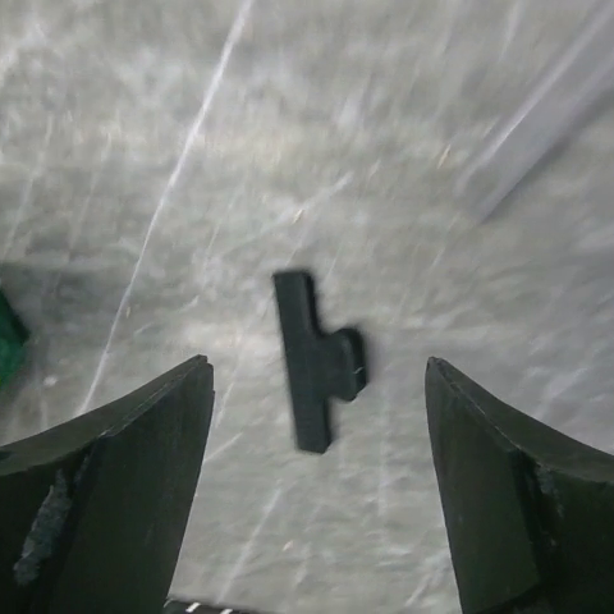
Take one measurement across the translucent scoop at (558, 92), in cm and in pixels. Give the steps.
Real span ≈ 2.6 cm
Endpoints: (541, 77), (582, 113)
Span in the image = sqrt((582 - 541)^2 + (113 - 77)^2) = 55 px
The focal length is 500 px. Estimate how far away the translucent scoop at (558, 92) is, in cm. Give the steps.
Distance from the camera = focal length * real span / span in the image = 500 * 2.6 / 55 = 23.6 cm
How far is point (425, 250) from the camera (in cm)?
25.6
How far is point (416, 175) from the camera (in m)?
0.25
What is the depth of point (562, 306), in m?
0.25
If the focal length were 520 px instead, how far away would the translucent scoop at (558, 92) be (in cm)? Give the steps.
Distance from the camera = focal length * real span / span in the image = 520 * 2.6 / 55 = 24.6 cm
